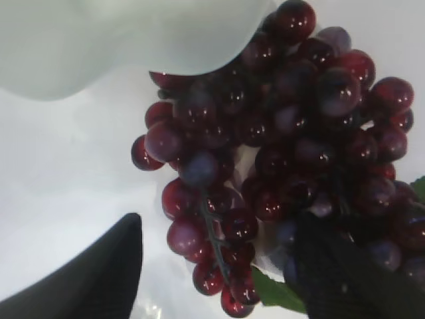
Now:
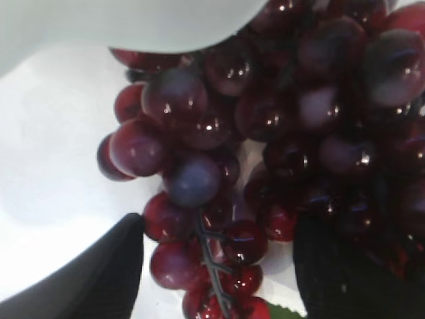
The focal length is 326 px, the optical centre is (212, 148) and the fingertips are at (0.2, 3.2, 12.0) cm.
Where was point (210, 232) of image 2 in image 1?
[213, 214]
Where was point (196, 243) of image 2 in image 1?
[202, 221]
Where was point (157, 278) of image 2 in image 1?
[172, 245]
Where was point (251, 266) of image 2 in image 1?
[246, 243]
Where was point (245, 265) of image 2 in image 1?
[241, 241]
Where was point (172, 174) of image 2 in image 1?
[185, 163]
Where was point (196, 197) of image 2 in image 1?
[202, 180]
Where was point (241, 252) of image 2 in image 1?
[238, 231]
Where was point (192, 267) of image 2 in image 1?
[199, 238]
